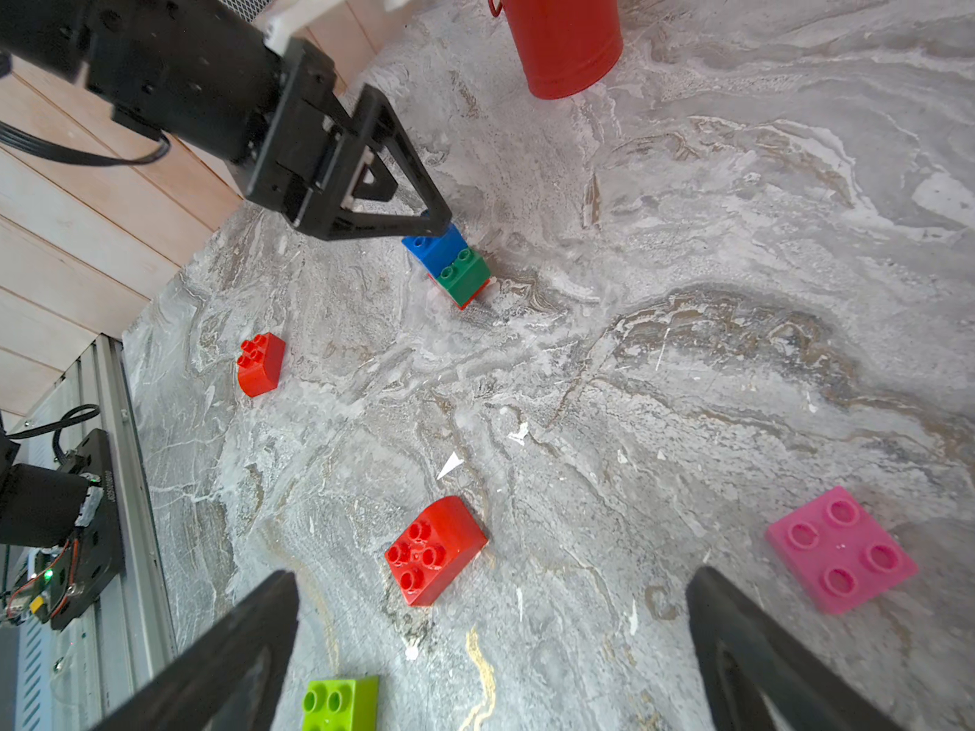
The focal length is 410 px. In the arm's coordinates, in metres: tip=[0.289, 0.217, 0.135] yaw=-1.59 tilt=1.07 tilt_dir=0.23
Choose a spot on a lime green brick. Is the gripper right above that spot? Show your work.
Lime green brick: at (338, 702)
Where the gripper would land: (607, 613)
Error right in the picture ~ -0.139 m
Error up in the picture ~ -0.036 m
Picture right, in the arm's axes = (cos(yaw), sin(yaw)) = (cos(-1.59), sin(-1.59)) = (-0.019, -1.000)
Picture up, in the arm's axes = (-sin(yaw), cos(yaw)) = (1.000, -0.019)
Move = error right * picture right + error up * picture up = -0.139 * (-0.019, -1.000) + (-0.036) * (1.000, -0.019) = (-0.033, 0.140) m
Goal = tip + move = (0.289, 0.217) + (-0.033, 0.140) = (0.256, 0.357) m
Distance to move = sqrt((-0.033)**2 + 0.140**2) = 0.144 m
Lined up (within 0.02 m)? 0.144 >= 0.02, so no
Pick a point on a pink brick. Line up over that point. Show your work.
Pink brick: at (846, 559)
Where the gripper would land: (607, 613)
Error right in the picture ~ 0.094 m
Error up in the picture ~ 0.015 m
Picture right, in the arm's axes = (cos(yaw), sin(yaw)) = (cos(-1.59), sin(-1.59)) = (-0.019, -1.000)
Picture up, in the arm's axes = (-sin(yaw), cos(yaw)) = (1.000, -0.019)
Move = error right * picture right + error up * picture up = 0.094 * (-0.019, -1.000) + 0.015 * (1.000, -0.019) = (0.013, -0.094) m
Goal = tip + move = (0.289, 0.217) + (0.013, -0.094) = (0.302, 0.123) m
Distance to move = sqrt(0.013**2 + (-0.094)**2) = 0.095 m
Lined up already (within 0.02 m)? 0.095 >= 0.02, so no
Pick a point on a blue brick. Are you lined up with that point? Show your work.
Blue brick: at (436, 252)
Where the gripper would land: (607, 613)
Error right in the picture ~ -0.077 m
Error up in the picture ~ 0.196 m
Picture right, in the arm's axes = (cos(yaw), sin(yaw)) = (cos(-1.59), sin(-1.59)) = (-0.019, -1.000)
Picture up, in the arm's axes = (-sin(yaw), cos(yaw)) = (1.000, -0.019)
Move = error right * picture right + error up * picture up = -0.077 * (-0.019, -1.000) + 0.196 * (1.000, -0.019) = (0.197, 0.073) m
Goal = tip + move = (0.289, 0.217) + (0.197, 0.073) = (0.486, 0.290) m
Distance to move = sqrt(0.197**2 + 0.073**2) = 0.210 m
Lined up (within 0.02 m)? 0.210 >= 0.02, so no
